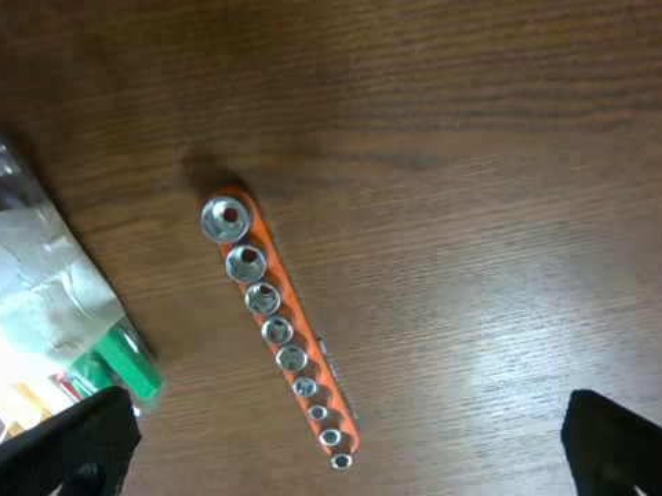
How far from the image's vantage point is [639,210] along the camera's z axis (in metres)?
0.173

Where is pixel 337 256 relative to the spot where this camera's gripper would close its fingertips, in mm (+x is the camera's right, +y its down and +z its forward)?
(0, -31, 81)

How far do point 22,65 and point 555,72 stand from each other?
0.186 metres

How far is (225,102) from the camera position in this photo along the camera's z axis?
6.26 inches

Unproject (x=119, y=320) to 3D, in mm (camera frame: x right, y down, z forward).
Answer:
(-81, 28, 173)

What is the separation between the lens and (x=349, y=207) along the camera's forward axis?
6.72 inches

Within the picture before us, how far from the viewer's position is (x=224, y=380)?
0.627 feet

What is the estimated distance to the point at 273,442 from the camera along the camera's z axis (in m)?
0.200

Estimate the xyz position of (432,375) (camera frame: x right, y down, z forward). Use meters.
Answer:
(0.044, 0.055, 0.192)

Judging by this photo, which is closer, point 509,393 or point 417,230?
point 417,230

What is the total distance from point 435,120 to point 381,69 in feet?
0.087

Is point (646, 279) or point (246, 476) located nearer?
point (646, 279)

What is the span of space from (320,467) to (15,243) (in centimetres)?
15.2

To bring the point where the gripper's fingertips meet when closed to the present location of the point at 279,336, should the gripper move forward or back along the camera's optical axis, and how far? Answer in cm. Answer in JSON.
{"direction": "forward", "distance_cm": 7.6}

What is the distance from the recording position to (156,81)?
0.157m

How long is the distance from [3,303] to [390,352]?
0.455 ft

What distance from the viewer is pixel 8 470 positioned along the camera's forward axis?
63mm

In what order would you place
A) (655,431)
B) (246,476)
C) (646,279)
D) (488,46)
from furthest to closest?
1. (246,476)
2. (646,279)
3. (488,46)
4. (655,431)

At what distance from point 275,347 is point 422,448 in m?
0.087

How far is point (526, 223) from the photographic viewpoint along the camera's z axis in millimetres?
173

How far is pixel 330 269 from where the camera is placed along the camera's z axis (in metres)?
0.178

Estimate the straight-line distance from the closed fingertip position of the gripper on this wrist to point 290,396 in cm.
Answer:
10.5

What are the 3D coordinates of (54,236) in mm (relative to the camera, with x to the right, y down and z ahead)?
(-92, -4, 150)

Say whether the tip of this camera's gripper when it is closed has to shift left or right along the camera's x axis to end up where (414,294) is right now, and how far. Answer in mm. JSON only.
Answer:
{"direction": "right", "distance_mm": 31}

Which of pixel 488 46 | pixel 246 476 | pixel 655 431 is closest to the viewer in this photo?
pixel 655 431

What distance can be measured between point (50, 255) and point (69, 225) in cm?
2.7

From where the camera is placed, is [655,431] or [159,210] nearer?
[655,431]
